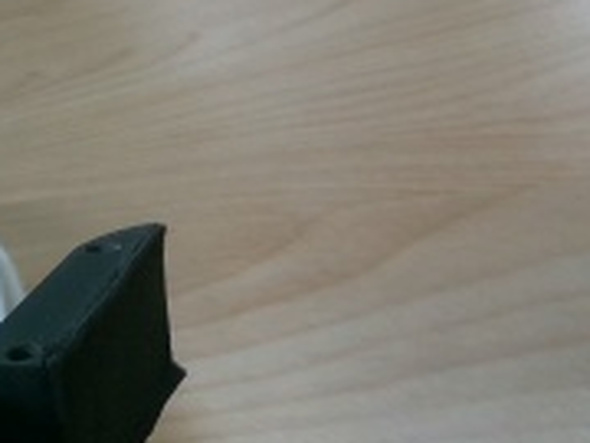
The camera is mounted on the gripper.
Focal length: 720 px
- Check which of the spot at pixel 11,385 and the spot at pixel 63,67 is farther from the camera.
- The spot at pixel 63,67
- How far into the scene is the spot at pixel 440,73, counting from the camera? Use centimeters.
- Approx. 21.4 cm
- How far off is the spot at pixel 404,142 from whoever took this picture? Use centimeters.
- Approx. 20.4 cm
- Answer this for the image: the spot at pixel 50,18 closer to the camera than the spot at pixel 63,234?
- No
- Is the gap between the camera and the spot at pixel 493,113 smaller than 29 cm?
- Yes
